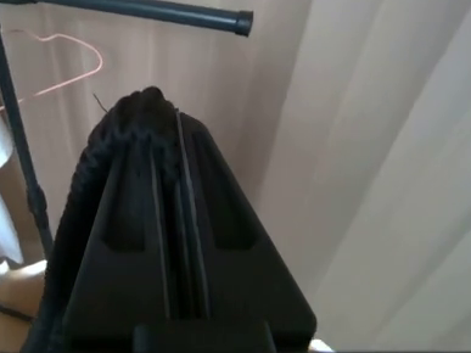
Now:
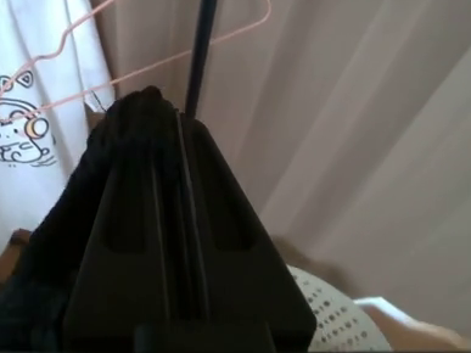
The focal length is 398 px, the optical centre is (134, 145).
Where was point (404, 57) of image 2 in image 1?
[249, 102]
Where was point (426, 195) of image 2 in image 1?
[317, 236]
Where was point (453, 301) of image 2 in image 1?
[383, 350]
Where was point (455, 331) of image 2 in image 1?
out of view
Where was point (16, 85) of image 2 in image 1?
out of view
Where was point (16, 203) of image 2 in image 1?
out of view
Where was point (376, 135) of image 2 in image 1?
[252, 177]
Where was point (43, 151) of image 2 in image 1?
out of view
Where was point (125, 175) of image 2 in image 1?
on the gripper
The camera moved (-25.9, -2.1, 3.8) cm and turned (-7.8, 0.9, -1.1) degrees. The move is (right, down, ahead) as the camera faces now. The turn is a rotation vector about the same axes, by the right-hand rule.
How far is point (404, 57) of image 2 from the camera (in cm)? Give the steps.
Same point in image 1: (249, 102)
Lens distortion: small
With the camera's turn undone = (249, 102) rotated by (7.8, -0.9, 1.1) degrees = (246, 49)
Disparity in x = 246 - 404 = -158 px
Pixels from centre = 246 - 134 = 112 px
Depth = (focal length · move right - pixels from centre · move ahead) / disparity = (398 · (-25.9) - 112 · 3.8) / (-158) = (-10308.2 - 425.6) / (-158) = -10733.8 / (-158) = 67.9 cm
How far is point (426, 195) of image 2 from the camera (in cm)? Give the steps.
Same point in image 1: (317, 236)
Lens distortion: small
With the camera's turn undone = (317, 236) rotated by (7.8, -0.9, 1.1) degrees = (304, 183)
Disparity in x = 304 - 426 = -122 px
Pixels from centre = 304 - 134 = 170 px
Depth = (focal length · move right - pixels from centre · move ahead) / disparity = (398 · (-25.9) - 170 · 3.8) / (-122) = (-10308.2 - 646) / (-122) = -10954.2 / (-122) = 89.8 cm
